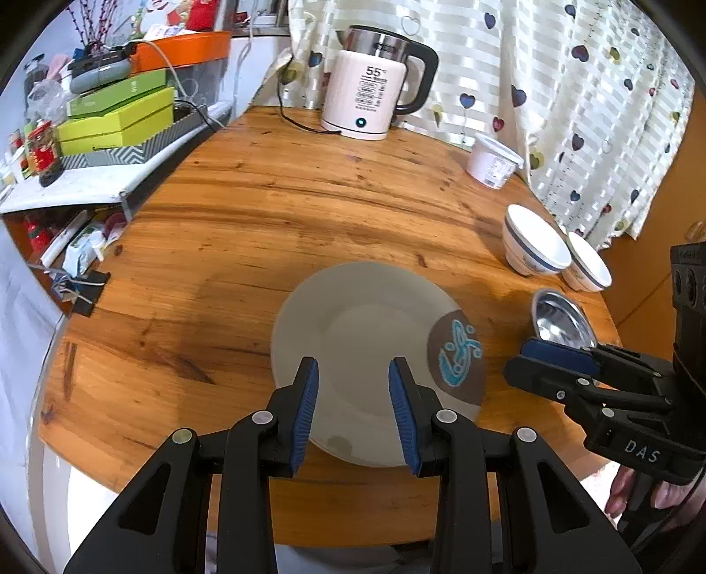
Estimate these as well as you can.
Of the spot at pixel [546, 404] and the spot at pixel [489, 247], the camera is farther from the spot at pixel [489, 247].
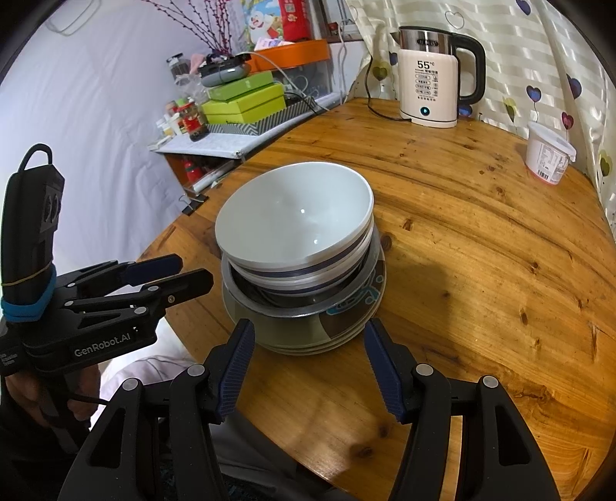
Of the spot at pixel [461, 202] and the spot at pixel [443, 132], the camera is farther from the spot at pixel [443, 132].
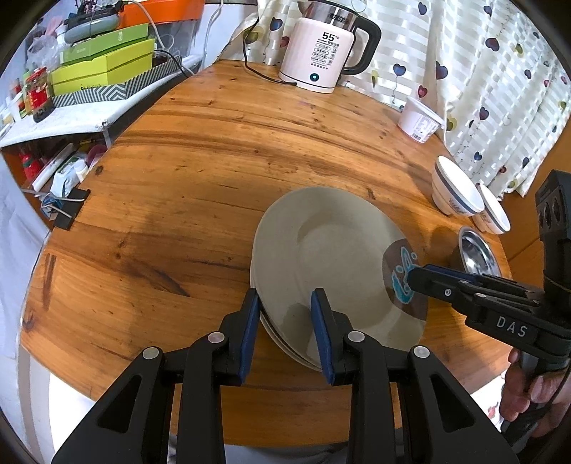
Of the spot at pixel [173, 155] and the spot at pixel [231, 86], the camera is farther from the spot at pixel [231, 86].
